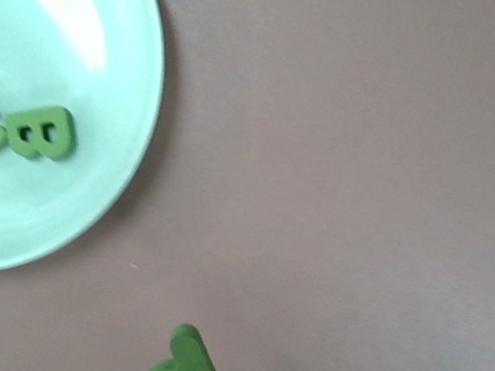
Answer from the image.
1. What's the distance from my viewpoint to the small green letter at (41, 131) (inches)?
Somewhere near 10.3 inches.
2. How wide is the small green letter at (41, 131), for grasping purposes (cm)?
Just about 2.3 centimetres.
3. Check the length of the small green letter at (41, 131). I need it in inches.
I'd guess 1.3 inches.
